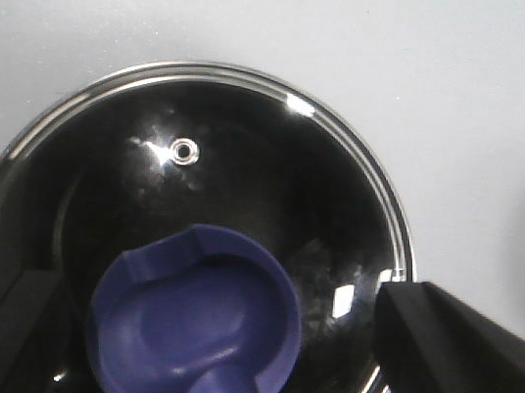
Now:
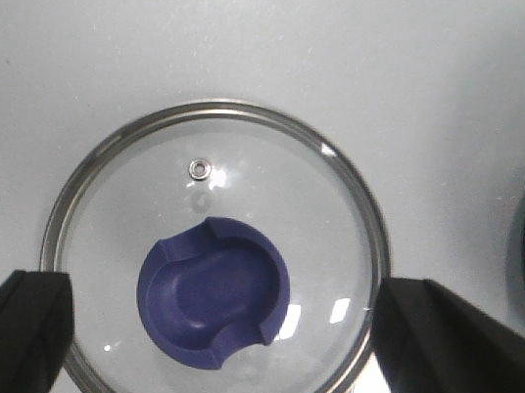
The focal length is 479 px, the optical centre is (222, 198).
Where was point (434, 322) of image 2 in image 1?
on the gripper
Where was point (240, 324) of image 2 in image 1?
moved
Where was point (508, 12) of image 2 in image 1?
[15, 43]
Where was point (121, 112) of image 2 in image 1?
out of view
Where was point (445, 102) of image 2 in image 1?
out of view
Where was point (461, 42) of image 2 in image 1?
out of view
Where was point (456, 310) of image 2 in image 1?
on the gripper
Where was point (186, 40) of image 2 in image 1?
out of view
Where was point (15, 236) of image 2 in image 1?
out of view
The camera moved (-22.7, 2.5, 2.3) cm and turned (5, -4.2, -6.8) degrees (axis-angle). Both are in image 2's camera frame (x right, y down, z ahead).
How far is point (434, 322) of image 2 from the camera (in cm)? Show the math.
Same point in image 1: it moves with the camera, so can't triangulate
Estimated depth ≈ 9.0 cm
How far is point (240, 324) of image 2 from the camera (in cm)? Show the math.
Same point in image 1: it moved, so can't triangulate
Estimated depth ≈ 19.8 cm
